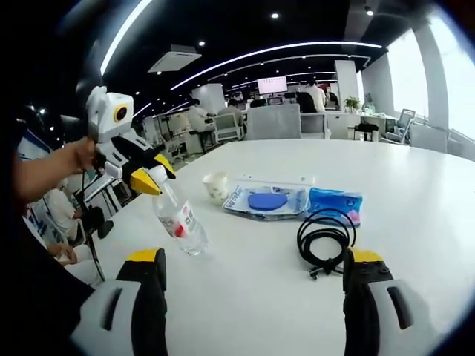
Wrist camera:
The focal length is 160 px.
<question>Should I advise someone starting from the paper cup to search to the left in the image for the blue tissue pack?
a) yes b) no</question>
<answer>b) no</answer>
<question>In this frame rotated by 180 degrees, is the blue tissue pack to the left or right of the paper cup?
a) left b) right</question>
<answer>a) left</answer>
<question>Does the white power strip miss out on being the less distant of it and the blue tissue pack from the lens?
a) yes b) no</question>
<answer>a) yes</answer>
<question>If depth is the z coordinate along the optical axis, pointing away from the lens, is the depth of the blue tissue pack lower than that of the white power strip?
a) yes b) no</question>
<answer>a) yes</answer>
